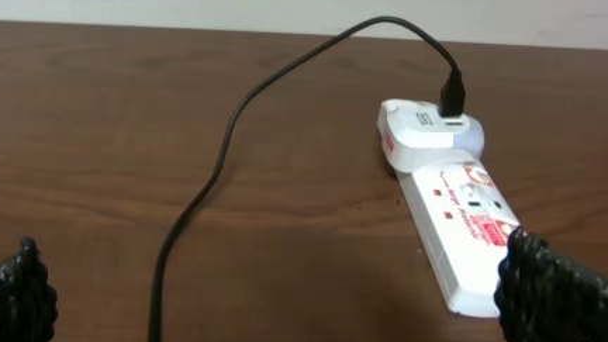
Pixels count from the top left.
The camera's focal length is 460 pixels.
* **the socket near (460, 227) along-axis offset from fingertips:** 16.4 centimeters
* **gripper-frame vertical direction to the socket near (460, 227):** down
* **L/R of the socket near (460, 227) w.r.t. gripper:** right
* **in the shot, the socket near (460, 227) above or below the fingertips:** above
